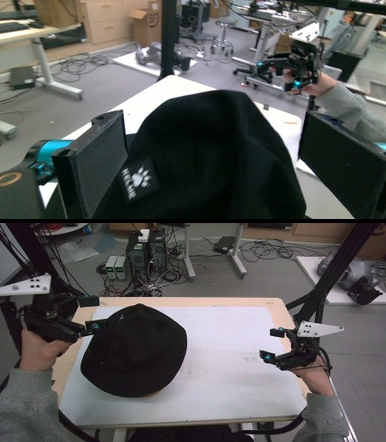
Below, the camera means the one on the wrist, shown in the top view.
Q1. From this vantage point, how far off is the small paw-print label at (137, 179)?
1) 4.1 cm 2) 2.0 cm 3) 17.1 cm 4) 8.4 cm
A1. 3

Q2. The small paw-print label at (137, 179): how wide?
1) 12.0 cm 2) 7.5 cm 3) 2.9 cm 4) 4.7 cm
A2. 3

